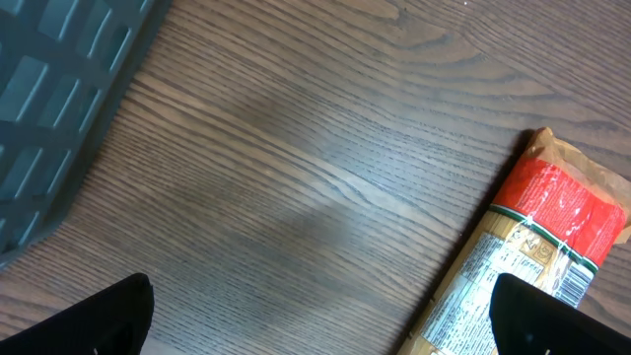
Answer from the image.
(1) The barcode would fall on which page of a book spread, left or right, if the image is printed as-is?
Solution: right
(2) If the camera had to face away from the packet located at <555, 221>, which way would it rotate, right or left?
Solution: left
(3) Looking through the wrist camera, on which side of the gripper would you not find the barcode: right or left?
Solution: left
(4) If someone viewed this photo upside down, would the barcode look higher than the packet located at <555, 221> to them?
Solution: yes
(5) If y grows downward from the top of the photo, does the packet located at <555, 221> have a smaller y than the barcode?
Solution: yes
